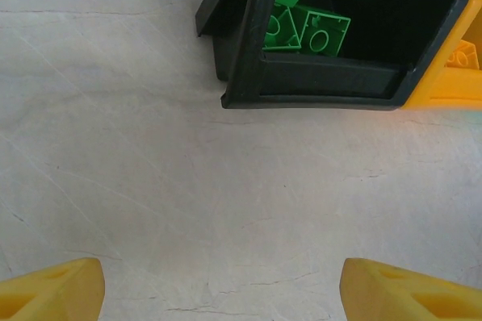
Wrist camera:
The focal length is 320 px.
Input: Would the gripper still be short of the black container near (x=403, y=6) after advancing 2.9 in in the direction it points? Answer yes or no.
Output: Yes.
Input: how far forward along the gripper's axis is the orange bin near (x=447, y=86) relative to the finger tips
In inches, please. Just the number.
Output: 5.2
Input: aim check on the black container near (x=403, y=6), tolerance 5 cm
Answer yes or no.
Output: No.
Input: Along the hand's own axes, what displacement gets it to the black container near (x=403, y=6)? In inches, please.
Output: right by 4.2, then up by 2.8, then forward by 5.3
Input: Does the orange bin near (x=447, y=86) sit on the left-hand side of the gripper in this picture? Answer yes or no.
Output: No.
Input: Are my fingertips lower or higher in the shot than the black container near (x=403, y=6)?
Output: Lower.
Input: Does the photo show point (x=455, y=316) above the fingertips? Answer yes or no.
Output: No.
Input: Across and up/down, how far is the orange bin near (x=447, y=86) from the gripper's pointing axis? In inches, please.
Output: right by 5.7, then up by 1.0
